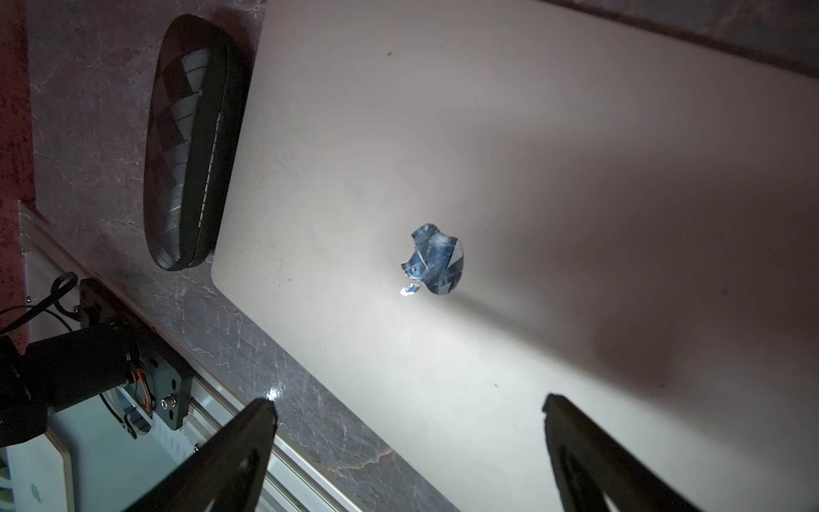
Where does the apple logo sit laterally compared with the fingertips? 0.013 metres right.
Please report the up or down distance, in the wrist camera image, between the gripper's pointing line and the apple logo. 0.018 metres up.
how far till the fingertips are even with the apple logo 0.061 metres.
